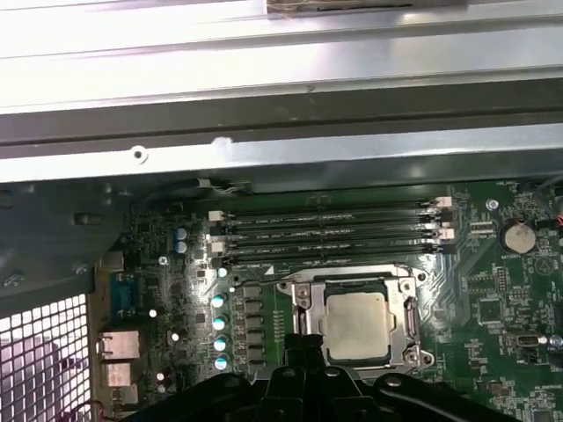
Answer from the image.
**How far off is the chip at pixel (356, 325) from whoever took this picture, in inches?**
9

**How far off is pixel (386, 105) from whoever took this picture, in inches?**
4

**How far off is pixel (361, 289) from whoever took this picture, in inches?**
9

